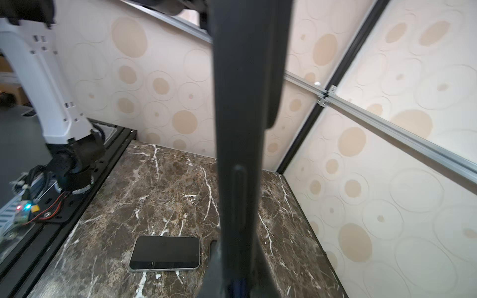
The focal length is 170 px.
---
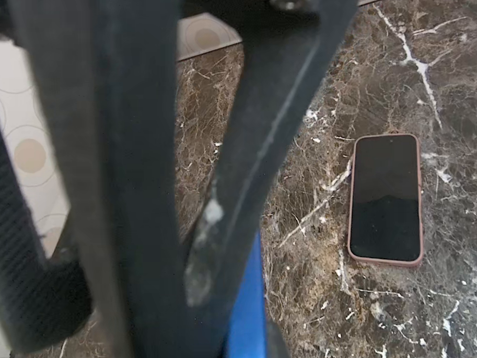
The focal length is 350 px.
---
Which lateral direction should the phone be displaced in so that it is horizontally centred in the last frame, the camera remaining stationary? left
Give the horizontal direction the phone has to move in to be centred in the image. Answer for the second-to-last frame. right
